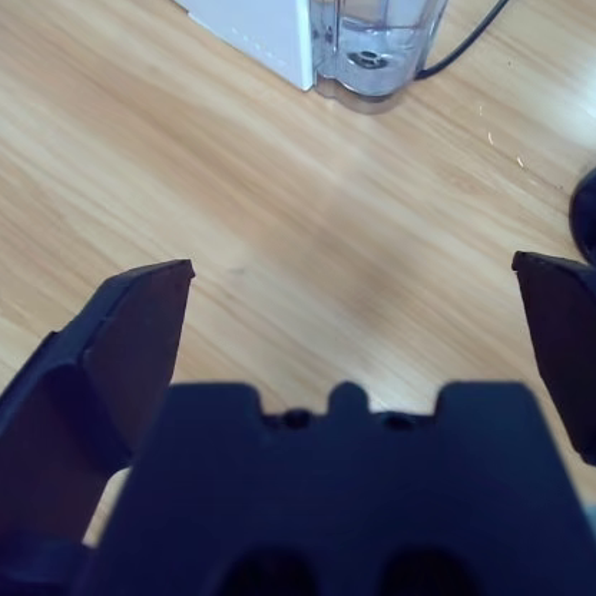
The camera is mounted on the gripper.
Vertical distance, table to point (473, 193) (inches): 0.0
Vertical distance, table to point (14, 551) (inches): 10.1
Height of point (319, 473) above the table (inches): 10.5
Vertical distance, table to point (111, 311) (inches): 9.3
